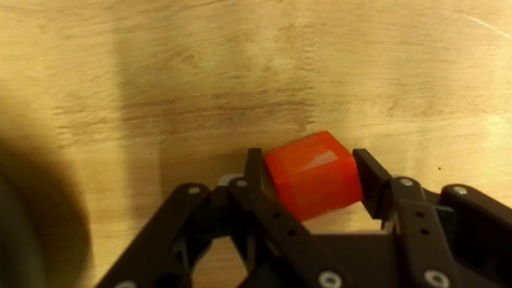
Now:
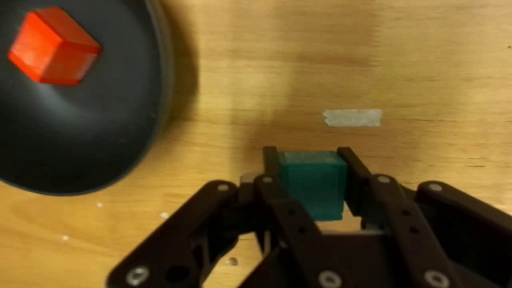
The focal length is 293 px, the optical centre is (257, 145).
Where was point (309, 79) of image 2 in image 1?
hidden
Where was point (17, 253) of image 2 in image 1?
out of view
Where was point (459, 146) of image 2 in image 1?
hidden
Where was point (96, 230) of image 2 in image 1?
out of view
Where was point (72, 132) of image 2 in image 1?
out of view
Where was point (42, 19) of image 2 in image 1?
out of view
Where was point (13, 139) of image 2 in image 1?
out of view
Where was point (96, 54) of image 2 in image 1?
out of view
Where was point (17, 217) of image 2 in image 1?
out of view
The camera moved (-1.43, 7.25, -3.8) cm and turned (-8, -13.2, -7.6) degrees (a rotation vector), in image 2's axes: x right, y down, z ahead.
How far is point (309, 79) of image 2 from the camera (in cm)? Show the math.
Match in image 1: hidden, so can't triangulate
Depth ~ 21.2 cm
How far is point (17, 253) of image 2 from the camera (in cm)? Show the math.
Match in image 1: out of view, so can't triangulate
Depth ~ 30.3 cm
